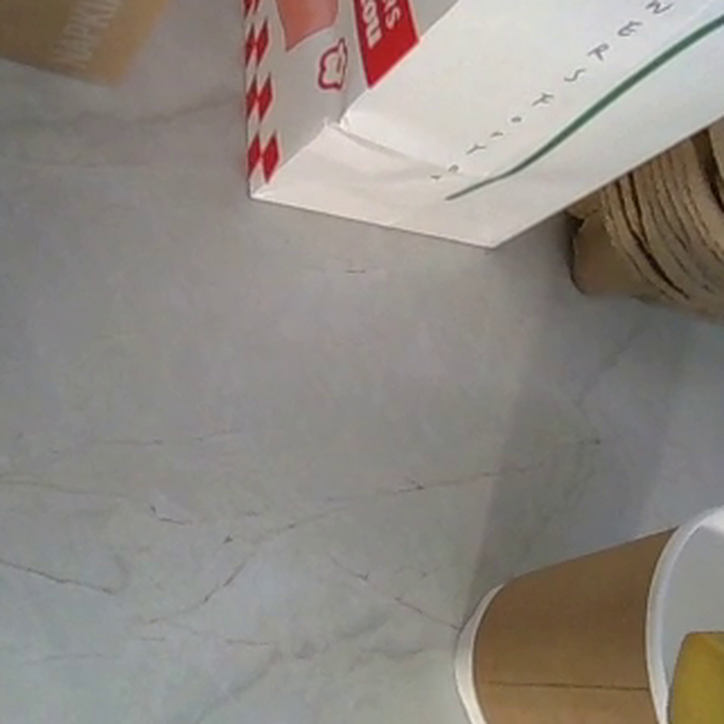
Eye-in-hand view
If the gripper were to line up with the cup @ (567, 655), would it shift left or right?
Going by the photo, right.

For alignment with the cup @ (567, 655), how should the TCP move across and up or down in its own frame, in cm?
Shift 7.3 centimetres right and 11.1 centimetres down.

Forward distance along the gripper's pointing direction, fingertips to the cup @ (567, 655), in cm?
That'd be 11.4 centimetres.

